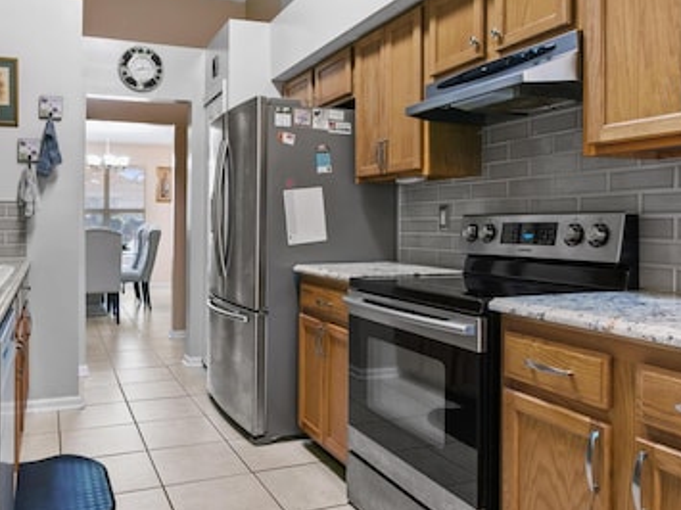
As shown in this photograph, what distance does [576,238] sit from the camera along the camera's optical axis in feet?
6.82

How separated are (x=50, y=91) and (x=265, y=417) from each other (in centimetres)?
227

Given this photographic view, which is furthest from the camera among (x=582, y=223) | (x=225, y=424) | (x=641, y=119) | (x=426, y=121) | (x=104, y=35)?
(x=104, y=35)

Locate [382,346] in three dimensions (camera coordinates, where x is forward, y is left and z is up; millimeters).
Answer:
(2104, -139, -326)

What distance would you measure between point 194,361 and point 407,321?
2.76 meters

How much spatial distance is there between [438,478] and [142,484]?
1261mm

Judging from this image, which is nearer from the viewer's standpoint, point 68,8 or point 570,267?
point 570,267

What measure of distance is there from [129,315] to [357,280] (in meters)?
5.00

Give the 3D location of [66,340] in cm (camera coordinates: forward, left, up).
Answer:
(321, 165, -51)

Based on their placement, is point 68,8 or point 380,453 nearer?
point 380,453

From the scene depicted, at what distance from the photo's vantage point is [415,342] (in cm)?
191

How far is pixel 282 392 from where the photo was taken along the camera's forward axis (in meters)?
2.85

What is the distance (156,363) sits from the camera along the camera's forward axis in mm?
4282

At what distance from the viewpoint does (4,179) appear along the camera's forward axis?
121 inches

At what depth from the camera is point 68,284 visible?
3.23 metres

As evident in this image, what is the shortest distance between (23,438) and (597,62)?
9.76 ft

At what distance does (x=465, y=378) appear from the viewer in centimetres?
170

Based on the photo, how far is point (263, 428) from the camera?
2.82 meters

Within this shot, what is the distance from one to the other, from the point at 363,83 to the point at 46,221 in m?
2.01

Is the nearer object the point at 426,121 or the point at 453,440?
the point at 453,440

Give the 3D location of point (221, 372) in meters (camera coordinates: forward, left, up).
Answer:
(3.16, 0.68, -0.66)

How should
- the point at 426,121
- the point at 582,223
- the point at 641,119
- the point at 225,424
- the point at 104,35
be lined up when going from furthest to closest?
the point at 104,35 → the point at 225,424 → the point at 426,121 → the point at 582,223 → the point at 641,119

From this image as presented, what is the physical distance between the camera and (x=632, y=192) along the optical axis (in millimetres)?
1989
